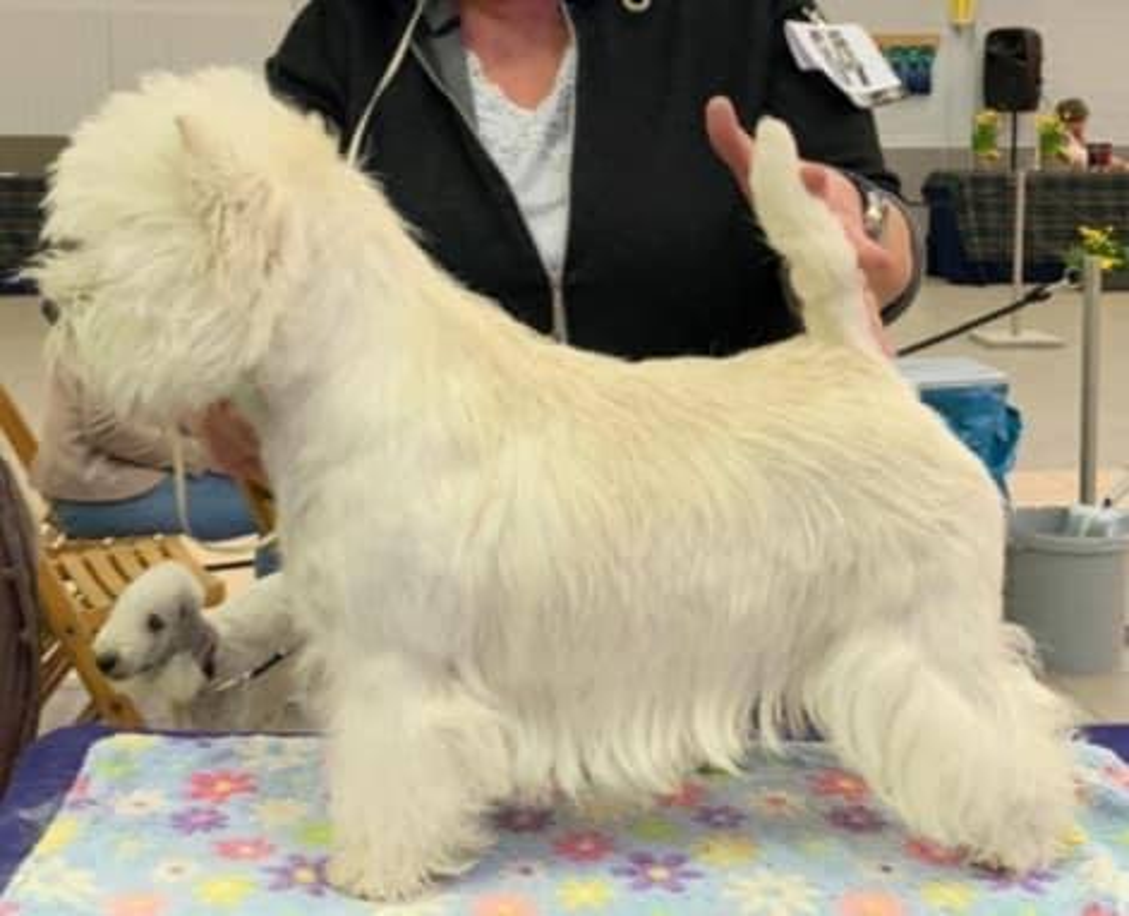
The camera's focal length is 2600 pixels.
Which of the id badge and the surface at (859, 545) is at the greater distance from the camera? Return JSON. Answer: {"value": "id badge"}
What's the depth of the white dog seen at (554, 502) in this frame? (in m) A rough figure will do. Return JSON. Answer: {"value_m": 1.3}
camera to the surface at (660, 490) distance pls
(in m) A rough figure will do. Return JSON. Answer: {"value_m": 1.3}
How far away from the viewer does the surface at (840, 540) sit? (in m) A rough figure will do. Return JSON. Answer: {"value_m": 1.3}
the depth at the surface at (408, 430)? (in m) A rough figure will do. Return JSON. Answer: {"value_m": 1.2}
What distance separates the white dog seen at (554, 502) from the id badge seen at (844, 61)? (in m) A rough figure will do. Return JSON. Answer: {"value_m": 0.4}
